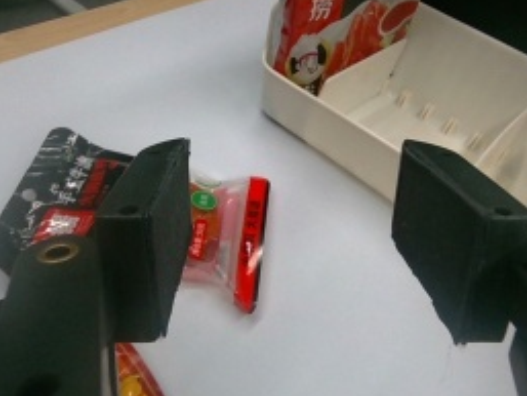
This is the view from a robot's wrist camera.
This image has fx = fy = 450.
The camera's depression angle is 46°.
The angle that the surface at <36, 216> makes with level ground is 10°.
